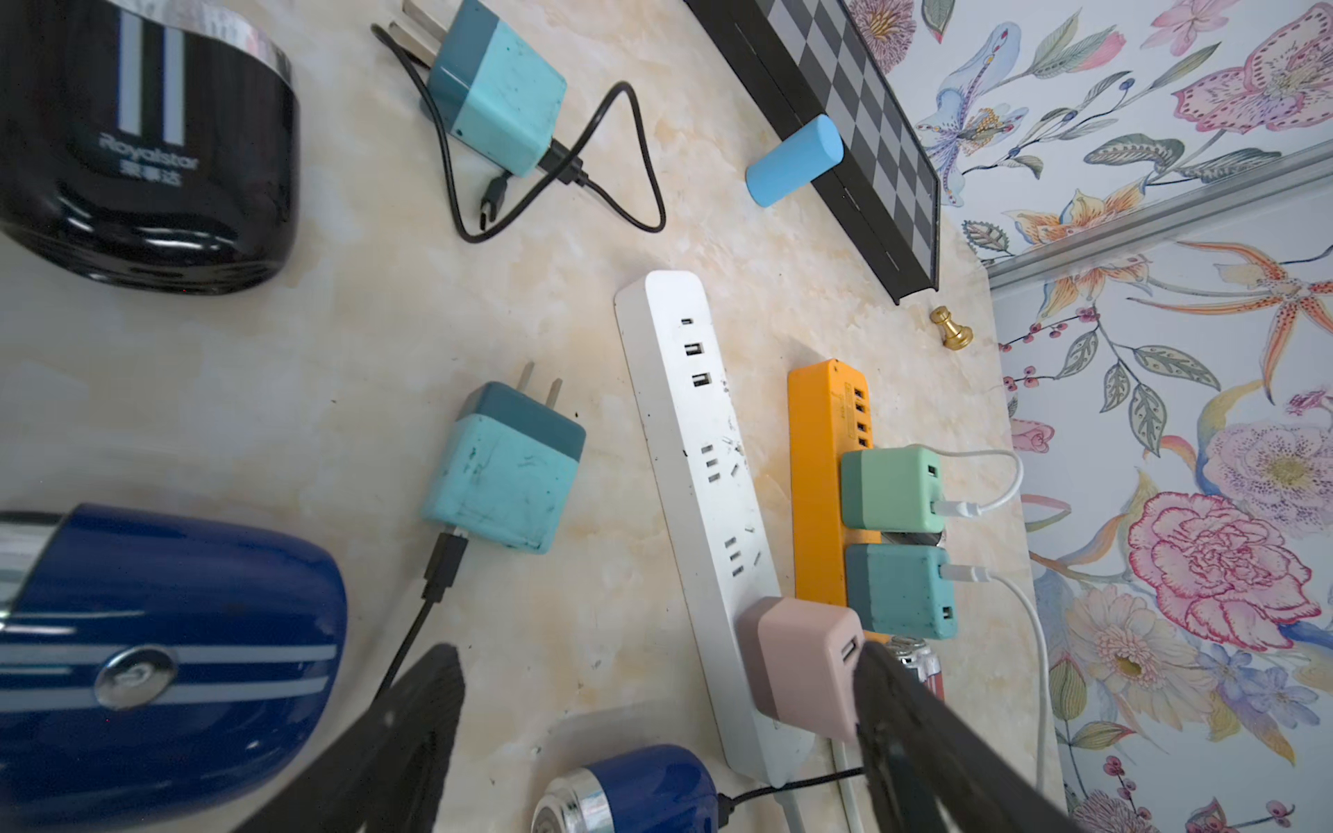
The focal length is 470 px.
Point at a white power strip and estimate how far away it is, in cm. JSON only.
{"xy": [705, 484], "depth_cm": 21.0}
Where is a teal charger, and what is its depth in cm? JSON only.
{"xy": [502, 487], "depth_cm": 14.9}
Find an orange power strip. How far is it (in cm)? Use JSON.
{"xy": [826, 389], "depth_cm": 28.9}
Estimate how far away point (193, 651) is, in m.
0.10
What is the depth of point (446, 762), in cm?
8.9
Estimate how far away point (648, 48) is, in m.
0.28
